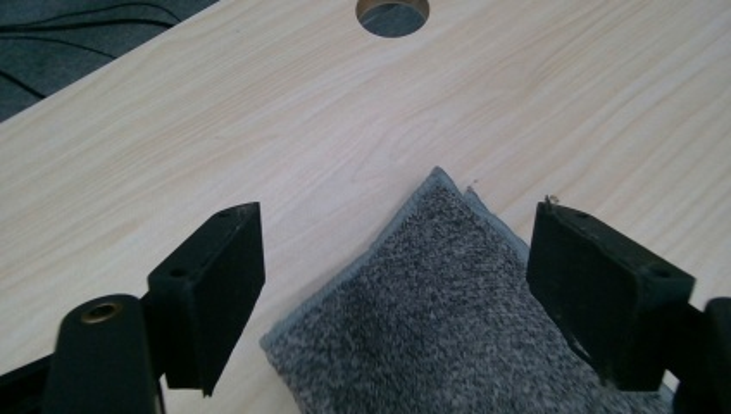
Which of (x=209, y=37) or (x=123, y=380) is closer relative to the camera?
(x=123, y=380)

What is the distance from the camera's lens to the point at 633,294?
6.7 centimetres

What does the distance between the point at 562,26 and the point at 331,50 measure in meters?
0.153

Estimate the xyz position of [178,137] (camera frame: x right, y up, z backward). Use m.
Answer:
(-0.114, 0.043, -0.227)

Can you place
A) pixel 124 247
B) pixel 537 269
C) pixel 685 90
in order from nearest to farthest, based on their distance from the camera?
pixel 537 269 → pixel 124 247 → pixel 685 90

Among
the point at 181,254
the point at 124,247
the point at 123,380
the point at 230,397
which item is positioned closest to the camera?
the point at 123,380

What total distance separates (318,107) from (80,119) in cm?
15.1

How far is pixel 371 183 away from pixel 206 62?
14.1 centimetres

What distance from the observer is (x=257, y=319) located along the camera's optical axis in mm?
188

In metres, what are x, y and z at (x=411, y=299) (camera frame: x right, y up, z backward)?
(0.023, -0.046, -0.188)

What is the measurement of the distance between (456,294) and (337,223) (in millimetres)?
72

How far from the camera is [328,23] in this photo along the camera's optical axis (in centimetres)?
25.4

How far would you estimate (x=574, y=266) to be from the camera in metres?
0.083

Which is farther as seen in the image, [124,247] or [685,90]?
[685,90]

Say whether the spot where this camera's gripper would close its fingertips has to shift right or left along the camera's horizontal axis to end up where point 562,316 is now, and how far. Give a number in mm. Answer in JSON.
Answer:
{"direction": "right", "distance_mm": 37}

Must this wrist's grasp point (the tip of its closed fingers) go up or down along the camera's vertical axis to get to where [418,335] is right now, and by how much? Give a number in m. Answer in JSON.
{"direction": "down", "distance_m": 0.055}

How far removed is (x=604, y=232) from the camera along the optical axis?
8.2cm

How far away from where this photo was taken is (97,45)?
43.34 inches

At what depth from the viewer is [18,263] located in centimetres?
20.4

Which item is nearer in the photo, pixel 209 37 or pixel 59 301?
pixel 59 301

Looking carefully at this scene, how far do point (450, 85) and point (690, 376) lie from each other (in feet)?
0.656

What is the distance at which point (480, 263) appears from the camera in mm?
194

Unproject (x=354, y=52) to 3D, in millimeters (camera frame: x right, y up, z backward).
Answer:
(-8, 101, -245)

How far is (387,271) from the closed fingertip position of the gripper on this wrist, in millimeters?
84

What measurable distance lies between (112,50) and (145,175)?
1.157m

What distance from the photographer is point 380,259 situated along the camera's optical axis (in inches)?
7.71

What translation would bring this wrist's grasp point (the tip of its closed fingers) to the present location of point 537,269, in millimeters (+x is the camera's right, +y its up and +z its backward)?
(35, -9, 16)
